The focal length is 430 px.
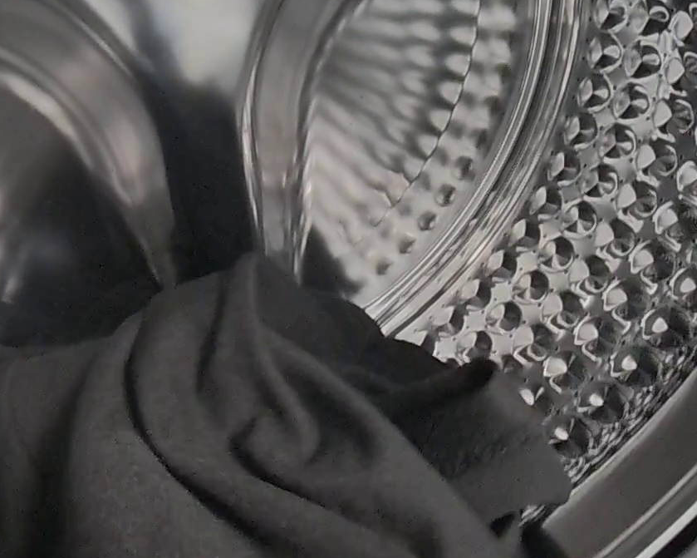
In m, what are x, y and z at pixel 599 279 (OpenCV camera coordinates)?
(0.148, -0.004, 0.240)

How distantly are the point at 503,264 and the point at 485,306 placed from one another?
1.25 inches

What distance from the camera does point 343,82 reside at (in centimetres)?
22.0

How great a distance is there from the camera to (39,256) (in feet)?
0.641

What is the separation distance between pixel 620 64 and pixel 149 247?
296 millimetres

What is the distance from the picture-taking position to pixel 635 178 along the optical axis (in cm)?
23.6

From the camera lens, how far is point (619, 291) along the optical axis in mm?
229

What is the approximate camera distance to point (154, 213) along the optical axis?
0.643 ft

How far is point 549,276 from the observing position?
0.262 m

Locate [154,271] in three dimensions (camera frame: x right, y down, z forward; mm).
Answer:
(-99, -6, 208)

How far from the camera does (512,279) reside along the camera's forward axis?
0.275 meters

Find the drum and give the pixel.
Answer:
(679, 64)

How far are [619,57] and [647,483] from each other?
0.831 ft

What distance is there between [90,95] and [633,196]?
0.286 m

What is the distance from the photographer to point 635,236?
9.04 inches
